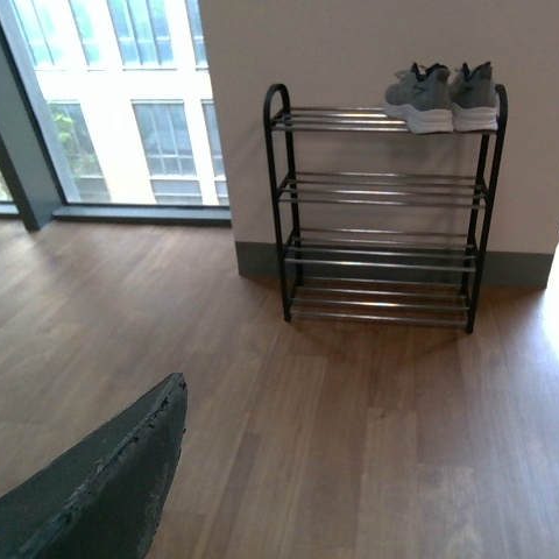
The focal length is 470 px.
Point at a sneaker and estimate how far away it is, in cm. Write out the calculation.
Pixel: (417, 99)
Edge pixels: (414, 64), (419, 133)
Size in pixels = sqrt((419 - 414)**2 + (133 - 64)**2) = 69 px
True size ~ 15.0 cm
Depth = focal length * true size / size in pixels = 470 * 15.0 / 69 = 102.2 cm
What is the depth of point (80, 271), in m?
1.371
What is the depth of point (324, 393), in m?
0.983
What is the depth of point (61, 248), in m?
1.491
